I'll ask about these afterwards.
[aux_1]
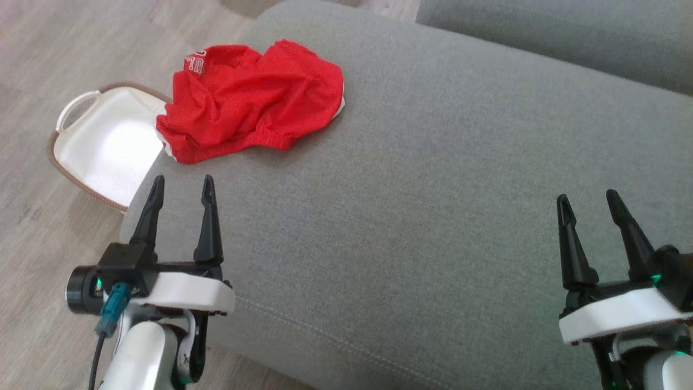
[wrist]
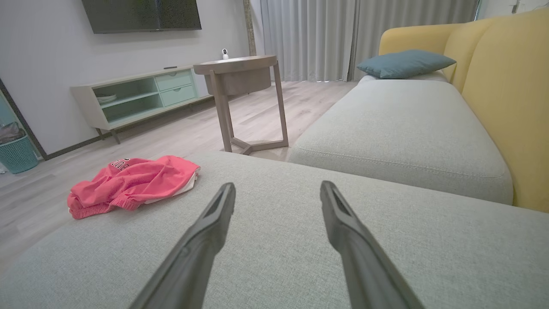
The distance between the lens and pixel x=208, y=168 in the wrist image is 1.7ft.
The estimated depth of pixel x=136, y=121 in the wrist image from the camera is 6.4ft.
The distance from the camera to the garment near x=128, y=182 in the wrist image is 1.3ft.
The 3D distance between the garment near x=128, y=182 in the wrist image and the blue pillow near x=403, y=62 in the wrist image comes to 5.4ft.
